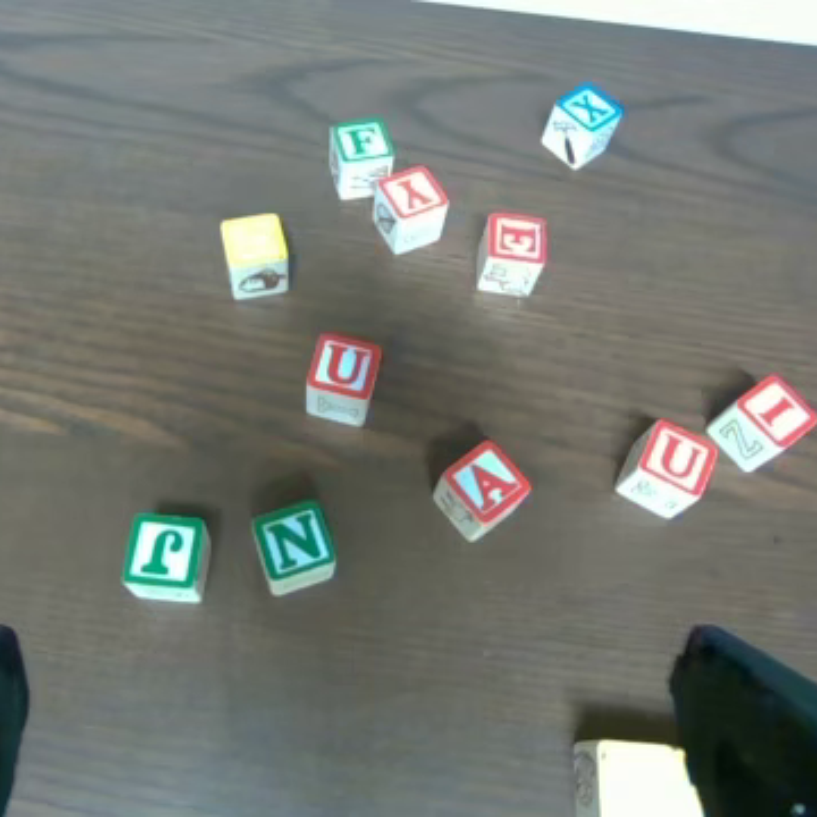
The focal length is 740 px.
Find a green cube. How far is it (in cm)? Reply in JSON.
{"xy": [169, 545], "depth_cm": 30.6}
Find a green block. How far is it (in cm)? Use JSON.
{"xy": [289, 532], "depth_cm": 31.1}
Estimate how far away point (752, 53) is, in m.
0.503
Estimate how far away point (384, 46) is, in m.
0.487
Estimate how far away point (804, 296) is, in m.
0.417
